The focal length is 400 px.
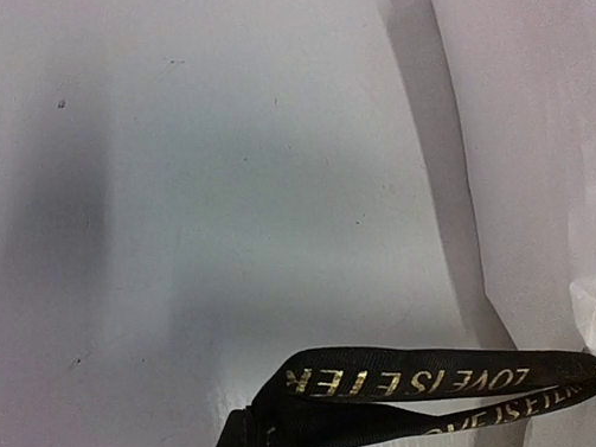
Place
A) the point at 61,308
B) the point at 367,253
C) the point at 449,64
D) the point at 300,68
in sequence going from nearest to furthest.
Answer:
1. the point at 61,308
2. the point at 367,253
3. the point at 300,68
4. the point at 449,64

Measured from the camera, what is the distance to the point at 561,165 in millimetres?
162

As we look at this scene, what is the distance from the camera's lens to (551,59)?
0.532ft

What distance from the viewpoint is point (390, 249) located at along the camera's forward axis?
0.654ft

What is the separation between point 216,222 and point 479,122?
0.521 feet

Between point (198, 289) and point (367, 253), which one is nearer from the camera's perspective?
point (198, 289)

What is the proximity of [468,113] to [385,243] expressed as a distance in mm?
100

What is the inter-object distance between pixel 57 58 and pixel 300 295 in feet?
0.559

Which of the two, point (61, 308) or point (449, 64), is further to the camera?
point (449, 64)

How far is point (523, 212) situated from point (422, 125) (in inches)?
3.36

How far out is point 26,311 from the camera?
0.132 m

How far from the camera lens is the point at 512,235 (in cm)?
19.2

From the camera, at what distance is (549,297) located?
168mm

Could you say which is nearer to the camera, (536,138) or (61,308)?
(61,308)

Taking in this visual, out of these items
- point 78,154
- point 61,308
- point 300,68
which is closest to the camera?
point 61,308

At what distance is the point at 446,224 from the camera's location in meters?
0.218

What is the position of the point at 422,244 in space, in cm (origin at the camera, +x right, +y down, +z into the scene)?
(6.6, 1.1, 20.8)

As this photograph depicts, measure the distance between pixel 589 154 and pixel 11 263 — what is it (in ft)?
0.833

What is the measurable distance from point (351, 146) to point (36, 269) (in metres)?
0.164

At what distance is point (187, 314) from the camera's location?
0.511 feet

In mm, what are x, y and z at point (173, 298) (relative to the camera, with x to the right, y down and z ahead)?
(-50, 30, 156)

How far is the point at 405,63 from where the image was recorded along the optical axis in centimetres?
25.4

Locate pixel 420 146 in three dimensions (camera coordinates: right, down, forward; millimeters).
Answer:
(73, -45, 231)
